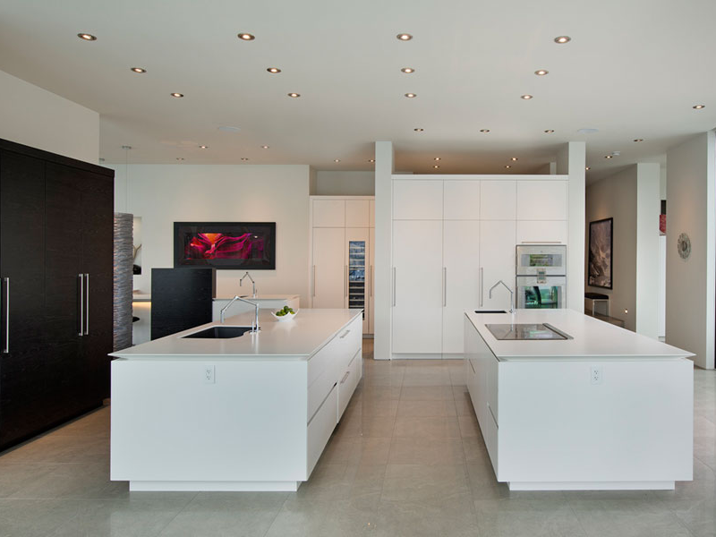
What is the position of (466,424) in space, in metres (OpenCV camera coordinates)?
(0.85, 1.21, 3.78)

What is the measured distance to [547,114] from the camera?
16.2ft

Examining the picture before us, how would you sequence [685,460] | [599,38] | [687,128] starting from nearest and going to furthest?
1. [685,460]
2. [599,38]
3. [687,128]

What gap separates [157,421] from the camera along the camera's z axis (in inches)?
103

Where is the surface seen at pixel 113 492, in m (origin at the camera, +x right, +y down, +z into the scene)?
(-1.33, 1.22, 2.70)

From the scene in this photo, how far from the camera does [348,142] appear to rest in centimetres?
625

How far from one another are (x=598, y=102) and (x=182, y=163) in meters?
5.91

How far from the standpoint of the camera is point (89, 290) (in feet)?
13.6

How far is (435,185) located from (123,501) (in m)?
4.95

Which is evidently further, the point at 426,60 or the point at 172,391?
the point at 426,60

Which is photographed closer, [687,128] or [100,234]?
[100,234]

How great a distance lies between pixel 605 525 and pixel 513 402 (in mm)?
677

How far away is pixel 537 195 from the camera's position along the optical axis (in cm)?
630

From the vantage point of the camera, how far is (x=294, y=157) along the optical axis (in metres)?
7.28

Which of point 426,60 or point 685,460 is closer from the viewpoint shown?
point 685,460

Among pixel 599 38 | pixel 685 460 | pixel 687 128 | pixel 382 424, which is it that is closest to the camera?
pixel 685 460

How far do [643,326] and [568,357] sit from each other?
20.6ft

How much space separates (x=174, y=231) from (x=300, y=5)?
5646 millimetres

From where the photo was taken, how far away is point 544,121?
17.0 feet

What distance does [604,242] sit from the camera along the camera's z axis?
29.2ft

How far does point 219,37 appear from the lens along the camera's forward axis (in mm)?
3279

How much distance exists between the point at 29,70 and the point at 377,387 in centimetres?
404

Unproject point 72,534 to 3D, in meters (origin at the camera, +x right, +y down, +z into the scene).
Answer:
(-1.30, 1.22, 2.28)
